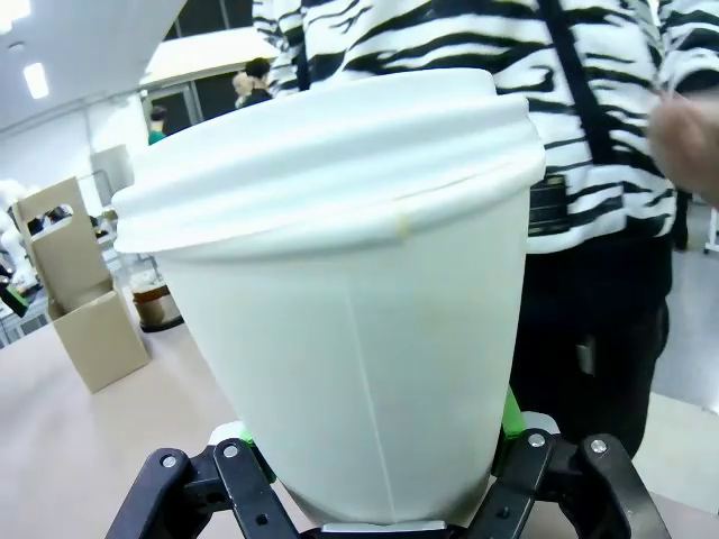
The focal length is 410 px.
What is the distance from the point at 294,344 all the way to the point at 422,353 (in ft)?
0.068

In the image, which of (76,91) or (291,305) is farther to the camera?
(76,91)

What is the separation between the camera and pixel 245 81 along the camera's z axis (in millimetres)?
2886

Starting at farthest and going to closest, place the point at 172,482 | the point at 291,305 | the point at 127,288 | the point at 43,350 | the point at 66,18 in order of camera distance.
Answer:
the point at 66,18, the point at 127,288, the point at 43,350, the point at 172,482, the point at 291,305

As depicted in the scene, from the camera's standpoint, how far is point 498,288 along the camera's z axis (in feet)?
0.223

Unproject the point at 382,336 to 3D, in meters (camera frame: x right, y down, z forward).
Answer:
(0.003, 0.009, 0.062)

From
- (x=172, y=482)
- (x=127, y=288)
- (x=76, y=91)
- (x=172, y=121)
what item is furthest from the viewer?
(x=172, y=121)

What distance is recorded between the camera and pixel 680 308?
1546mm

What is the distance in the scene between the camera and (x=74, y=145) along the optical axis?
4630 mm

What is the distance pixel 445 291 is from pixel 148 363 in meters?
0.431

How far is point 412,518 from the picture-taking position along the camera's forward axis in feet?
0.304

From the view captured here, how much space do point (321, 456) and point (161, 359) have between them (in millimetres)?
389

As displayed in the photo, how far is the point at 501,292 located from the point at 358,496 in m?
0.059

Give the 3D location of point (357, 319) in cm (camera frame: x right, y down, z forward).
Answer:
(0.0, 0.6, 6.0)

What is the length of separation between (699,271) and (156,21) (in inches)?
190.79

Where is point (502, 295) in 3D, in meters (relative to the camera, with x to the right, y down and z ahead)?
(0.026, 0.003, 0.070)

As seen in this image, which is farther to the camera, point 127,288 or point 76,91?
point 76,91

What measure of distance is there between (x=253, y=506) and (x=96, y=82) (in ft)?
19.006

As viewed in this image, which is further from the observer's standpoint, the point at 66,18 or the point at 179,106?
the point at 179,106

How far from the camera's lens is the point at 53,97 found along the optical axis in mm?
3805

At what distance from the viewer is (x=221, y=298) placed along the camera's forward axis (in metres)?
0.063

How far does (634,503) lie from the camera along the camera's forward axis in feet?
0.213

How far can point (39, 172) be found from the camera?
439.3 centimetres
